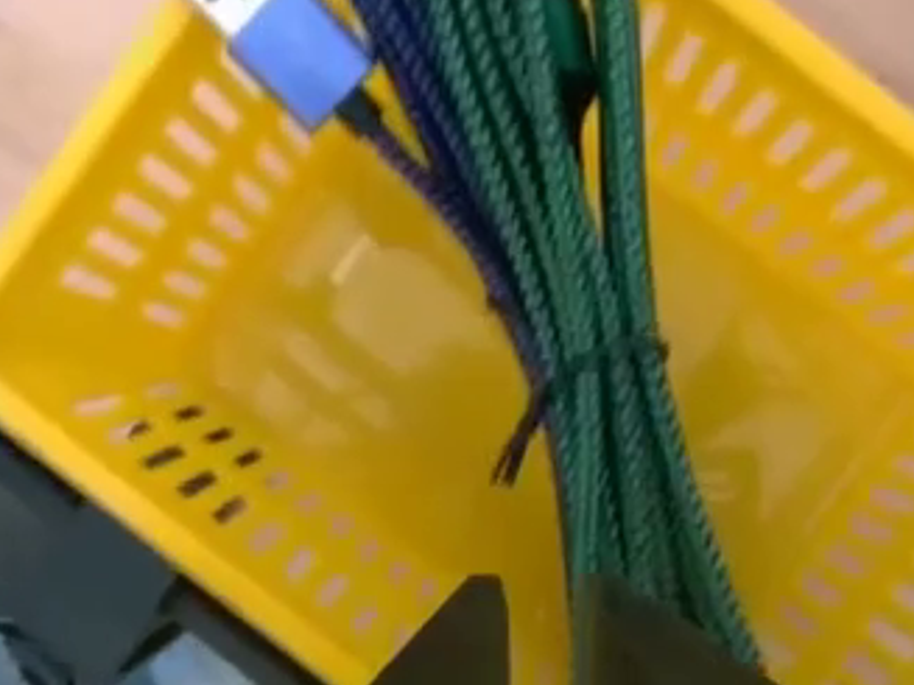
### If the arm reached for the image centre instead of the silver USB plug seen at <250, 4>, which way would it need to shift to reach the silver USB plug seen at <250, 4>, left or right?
left

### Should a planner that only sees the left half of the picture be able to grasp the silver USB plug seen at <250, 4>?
yes

